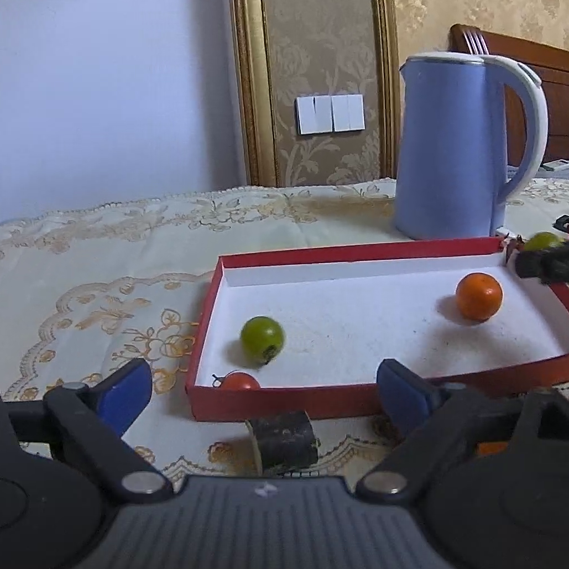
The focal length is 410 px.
The side of the image the red tray @ <351, 307> must move toward to reach the small red tomato @ <238, 379> is the left.
Since the large orange @ <477, 295> won't move, the small red tomato @ <238, 379> must go to the right in the image to meet it.
Left/right direction to push the blue kettle to the green fruit @ <262, 337>: left.
toward the small red tomato @ <238, 379>, the camera-relative depth direction for the blue kettle: closer
